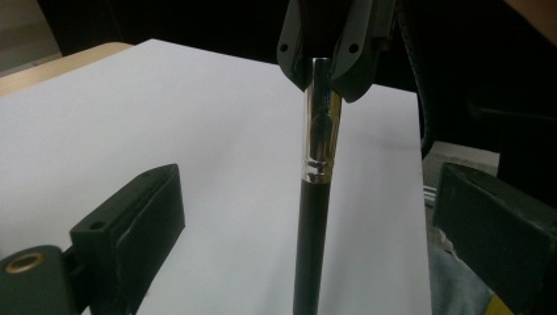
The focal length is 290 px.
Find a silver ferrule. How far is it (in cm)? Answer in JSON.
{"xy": [322, 120], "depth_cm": 9.6}
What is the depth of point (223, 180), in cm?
26.8
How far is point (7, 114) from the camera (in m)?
0.316
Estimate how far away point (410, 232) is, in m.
0.240
